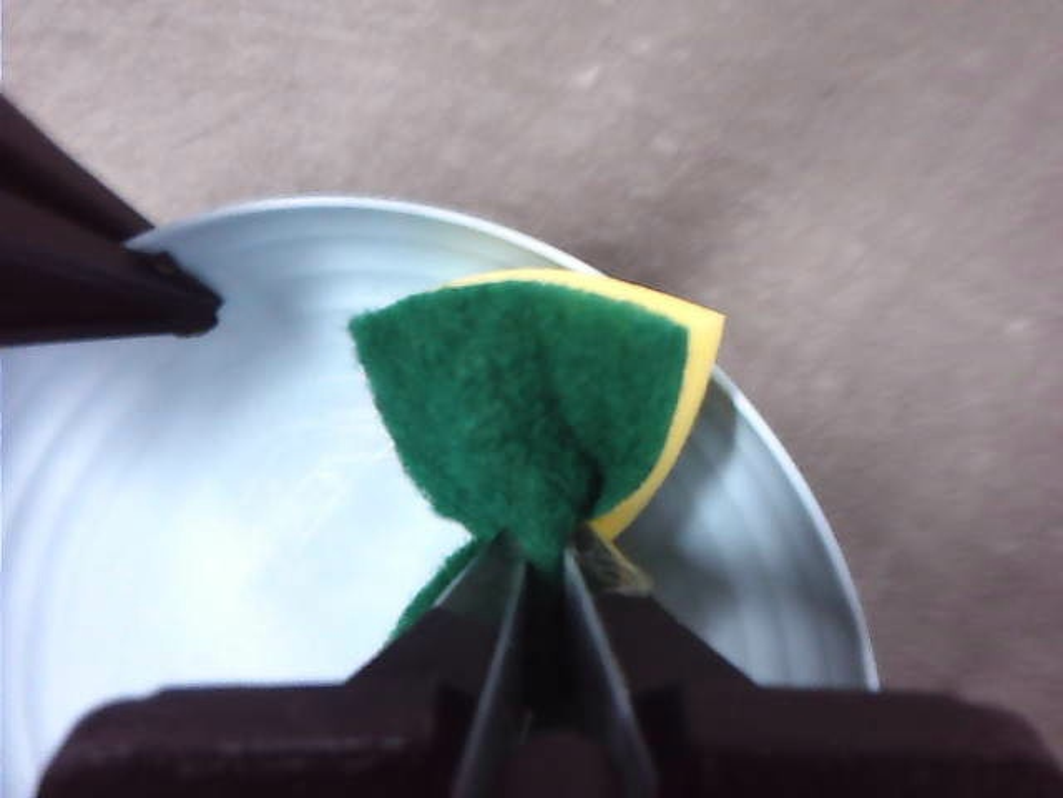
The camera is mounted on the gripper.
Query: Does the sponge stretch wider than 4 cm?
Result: yes
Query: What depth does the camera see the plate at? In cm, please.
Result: 21.7 cm
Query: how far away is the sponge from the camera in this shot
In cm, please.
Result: 13.9 cm
